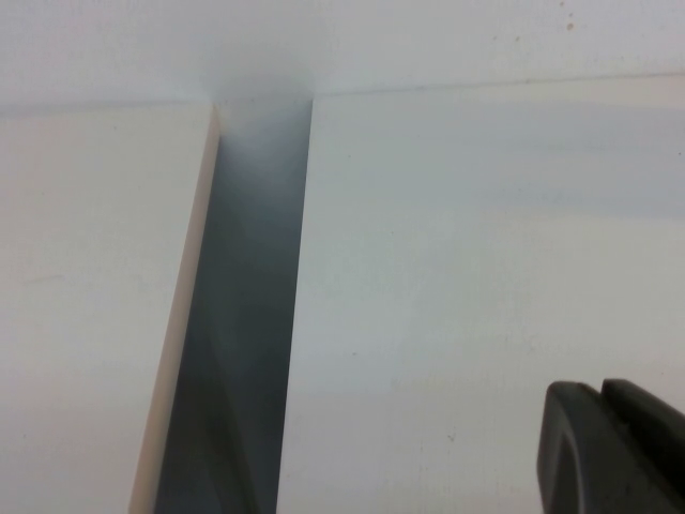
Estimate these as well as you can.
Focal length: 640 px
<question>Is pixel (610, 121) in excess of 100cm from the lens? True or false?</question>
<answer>false</answer>
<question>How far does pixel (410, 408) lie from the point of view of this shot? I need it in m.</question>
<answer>Maybe 0.313m.</answer>
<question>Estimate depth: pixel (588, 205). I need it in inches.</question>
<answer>Roughly 17.3in from the viewpoint.</answer>
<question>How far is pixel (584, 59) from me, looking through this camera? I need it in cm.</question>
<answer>About 58.9cm.</answer>
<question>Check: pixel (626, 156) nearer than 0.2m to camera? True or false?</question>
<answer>false</answer>
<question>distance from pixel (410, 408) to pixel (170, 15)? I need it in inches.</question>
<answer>Straight line: 17.5in.</answer>
